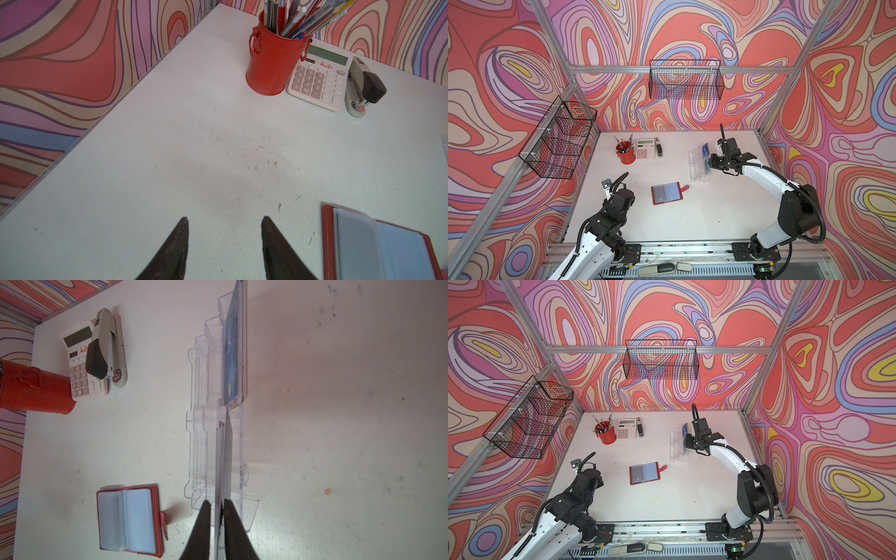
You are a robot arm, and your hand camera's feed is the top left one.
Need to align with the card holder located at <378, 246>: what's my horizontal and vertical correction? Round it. Right: 21 cm, then down: 14 cm
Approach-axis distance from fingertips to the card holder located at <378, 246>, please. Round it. 7 cm
